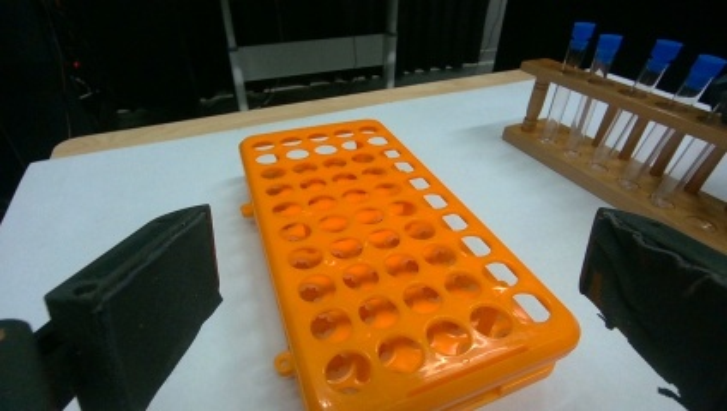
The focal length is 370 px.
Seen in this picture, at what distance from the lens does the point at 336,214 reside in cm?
22.7

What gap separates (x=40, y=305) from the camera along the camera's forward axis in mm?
228

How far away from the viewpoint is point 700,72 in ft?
0.850

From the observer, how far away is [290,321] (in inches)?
6.52

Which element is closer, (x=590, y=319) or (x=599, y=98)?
(x=590, y=319)

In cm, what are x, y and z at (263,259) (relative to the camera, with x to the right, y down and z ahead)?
(-7.1, 3.7, 26.3)

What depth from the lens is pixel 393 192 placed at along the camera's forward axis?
0.820 ft

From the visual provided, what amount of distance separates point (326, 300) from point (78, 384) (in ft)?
0.399

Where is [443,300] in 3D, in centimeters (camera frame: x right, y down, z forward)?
(3.7, 4.4, 17.5)

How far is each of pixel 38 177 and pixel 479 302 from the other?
0.399 metres

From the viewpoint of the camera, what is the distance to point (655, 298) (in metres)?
0.068

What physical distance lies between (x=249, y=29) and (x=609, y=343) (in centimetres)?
198.6

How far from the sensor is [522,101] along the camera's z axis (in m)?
0.513

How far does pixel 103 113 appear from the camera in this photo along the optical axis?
1.590 metres

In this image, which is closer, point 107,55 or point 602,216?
point 602,216

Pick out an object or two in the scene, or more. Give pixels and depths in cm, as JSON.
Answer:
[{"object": "rack", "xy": [390, 264], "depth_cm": 19.6}]

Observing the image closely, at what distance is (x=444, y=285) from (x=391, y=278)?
0.087 ft
